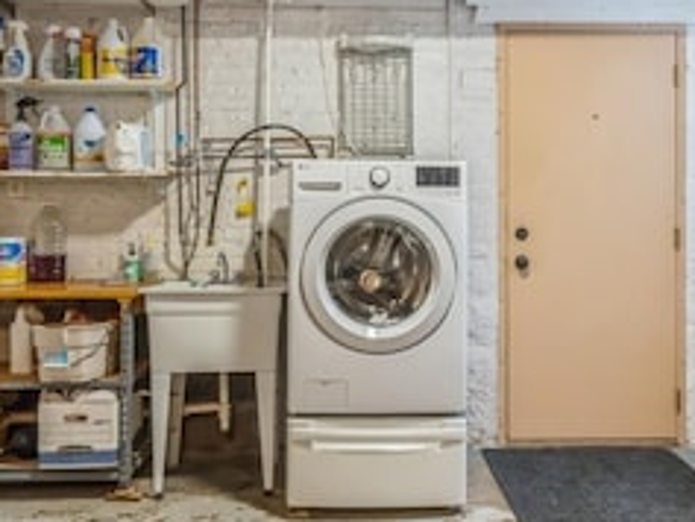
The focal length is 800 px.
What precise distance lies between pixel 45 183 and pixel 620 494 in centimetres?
280

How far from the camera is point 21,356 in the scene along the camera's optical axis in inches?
129

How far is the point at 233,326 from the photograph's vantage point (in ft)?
10.2

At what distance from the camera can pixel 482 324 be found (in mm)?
3725

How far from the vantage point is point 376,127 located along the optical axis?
371cm

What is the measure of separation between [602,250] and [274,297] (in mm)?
1600

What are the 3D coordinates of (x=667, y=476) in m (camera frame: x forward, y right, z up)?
(3.35, 1.32, -0.88)

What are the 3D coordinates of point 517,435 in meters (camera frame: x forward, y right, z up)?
(3.76, 0.79, -0.80)

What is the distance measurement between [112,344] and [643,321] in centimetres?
238

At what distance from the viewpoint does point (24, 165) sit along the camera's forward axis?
3.41 meters

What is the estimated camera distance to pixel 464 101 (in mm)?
3683

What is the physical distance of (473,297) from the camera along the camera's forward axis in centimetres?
372

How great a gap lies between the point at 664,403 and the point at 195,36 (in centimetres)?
277

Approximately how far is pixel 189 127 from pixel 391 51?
1.01 meters

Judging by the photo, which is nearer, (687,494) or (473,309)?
(687,494)

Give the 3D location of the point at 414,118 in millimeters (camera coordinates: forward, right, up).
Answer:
(3696, 317, 672)

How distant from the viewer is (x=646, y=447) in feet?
12.2

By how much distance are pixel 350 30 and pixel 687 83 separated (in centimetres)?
160

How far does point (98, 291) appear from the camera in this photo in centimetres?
313

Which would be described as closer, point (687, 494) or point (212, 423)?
point (687, 494)
